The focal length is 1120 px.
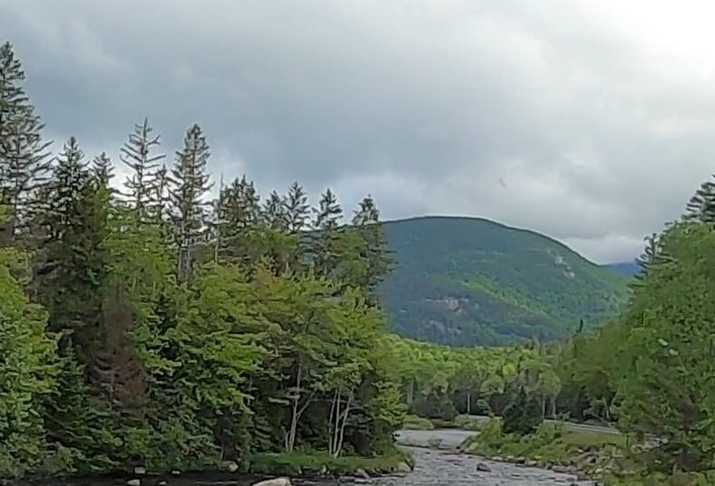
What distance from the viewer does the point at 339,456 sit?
6402cm

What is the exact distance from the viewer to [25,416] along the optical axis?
161ft

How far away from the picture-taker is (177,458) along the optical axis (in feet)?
186

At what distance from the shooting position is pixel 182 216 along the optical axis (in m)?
79.1

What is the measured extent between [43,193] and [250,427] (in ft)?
55.1

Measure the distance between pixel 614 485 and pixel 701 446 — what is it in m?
3.53

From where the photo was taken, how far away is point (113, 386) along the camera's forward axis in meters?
56.1

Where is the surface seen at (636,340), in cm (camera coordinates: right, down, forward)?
(907, 317, 3607)

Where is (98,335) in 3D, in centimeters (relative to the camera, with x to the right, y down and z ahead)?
(-1284, 457, 5565)

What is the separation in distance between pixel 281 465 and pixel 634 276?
71.1 feet

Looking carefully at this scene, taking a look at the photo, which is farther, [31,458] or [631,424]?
[31,458]

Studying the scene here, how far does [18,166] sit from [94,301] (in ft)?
41.6

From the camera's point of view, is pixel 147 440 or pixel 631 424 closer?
pixel 631 424

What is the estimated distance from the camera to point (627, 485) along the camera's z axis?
34.3m

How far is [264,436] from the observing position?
62.6 meters

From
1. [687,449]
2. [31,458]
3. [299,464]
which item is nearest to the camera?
[687,449]

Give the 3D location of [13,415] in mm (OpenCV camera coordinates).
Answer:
(-14541, 7275, 47452)

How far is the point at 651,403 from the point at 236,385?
98.5 ft

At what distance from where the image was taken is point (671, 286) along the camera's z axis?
115 ft

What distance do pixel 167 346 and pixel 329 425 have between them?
12.2 m

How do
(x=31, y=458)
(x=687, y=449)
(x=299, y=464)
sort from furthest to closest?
(x=299, y=464), (x=31, y=458), (x=687, y=449)

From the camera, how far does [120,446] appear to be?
54.7 meters

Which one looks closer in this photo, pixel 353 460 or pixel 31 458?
pixel 31 458
